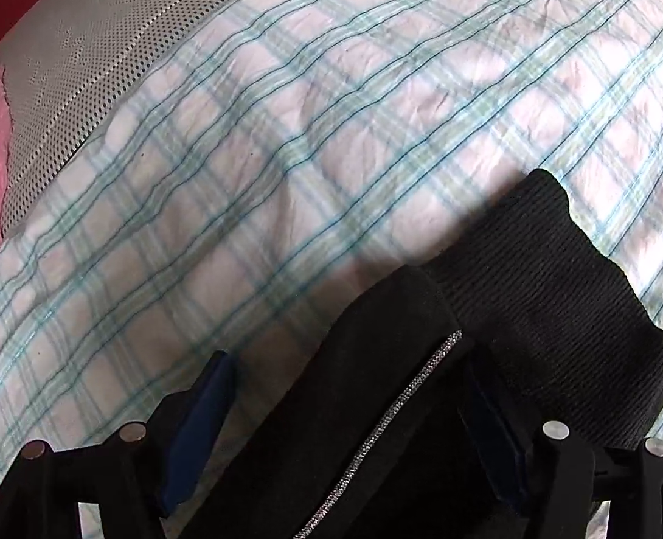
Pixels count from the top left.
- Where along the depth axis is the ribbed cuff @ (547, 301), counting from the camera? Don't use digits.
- ten centimetres
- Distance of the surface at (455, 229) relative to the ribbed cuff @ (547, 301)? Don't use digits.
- four centimetres
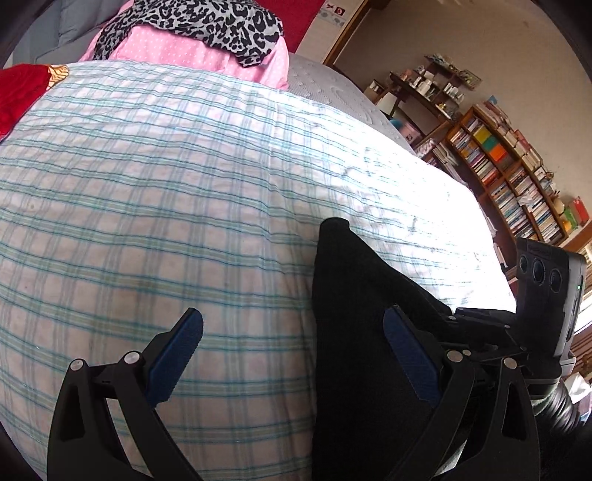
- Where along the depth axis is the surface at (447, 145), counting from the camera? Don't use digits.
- one hundred ninety-six centimetres
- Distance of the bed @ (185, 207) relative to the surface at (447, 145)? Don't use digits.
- two hundred seventy-six centimetres
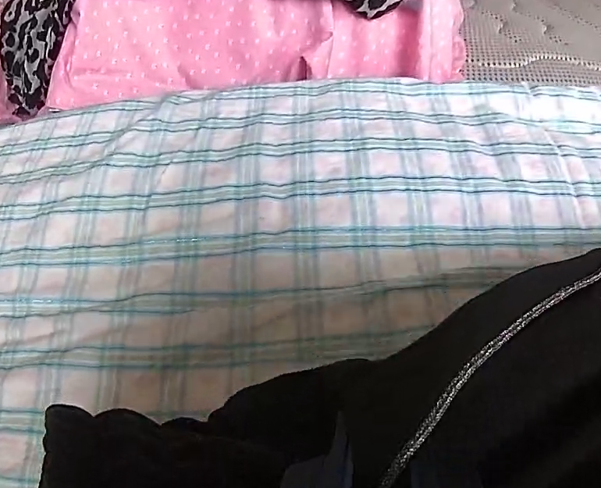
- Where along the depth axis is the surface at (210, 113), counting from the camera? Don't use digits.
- thirty-three centimetres
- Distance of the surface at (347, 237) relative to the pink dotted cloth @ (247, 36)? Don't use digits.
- forty-eight centimetres
